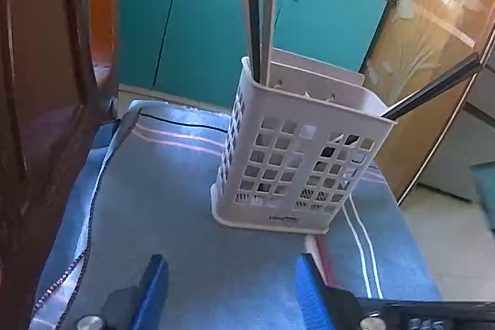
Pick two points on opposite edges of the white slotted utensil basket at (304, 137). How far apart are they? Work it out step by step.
True span ≈ 16.5 cm
Edges: (284, 230), (324, 63)
Apparent span = √((324 − 284)² + (230 − 63)²) = 172 px
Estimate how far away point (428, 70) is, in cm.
76.8
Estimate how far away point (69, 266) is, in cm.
22.1
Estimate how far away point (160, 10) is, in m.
0.984
